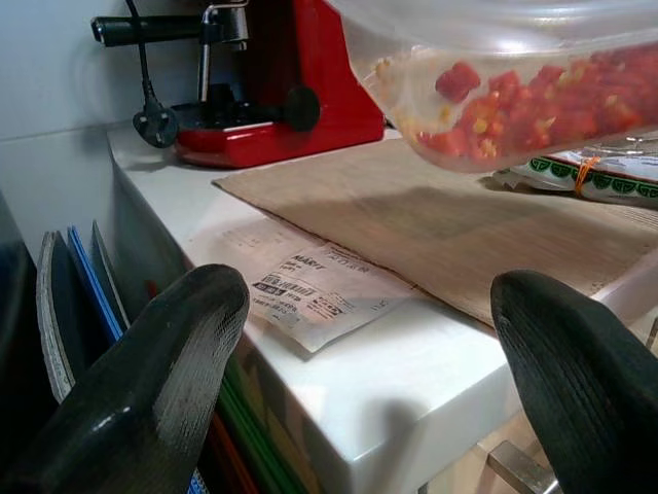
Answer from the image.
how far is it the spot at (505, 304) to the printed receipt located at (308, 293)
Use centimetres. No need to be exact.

The distance is about 12 centimetres.

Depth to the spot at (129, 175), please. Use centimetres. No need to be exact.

48 centimetres from the camera.

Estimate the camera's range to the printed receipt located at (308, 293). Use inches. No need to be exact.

8 inches or so.

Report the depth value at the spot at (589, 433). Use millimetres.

It's 64 millimetres away.

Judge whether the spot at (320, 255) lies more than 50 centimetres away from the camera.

No

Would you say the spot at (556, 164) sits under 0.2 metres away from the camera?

No

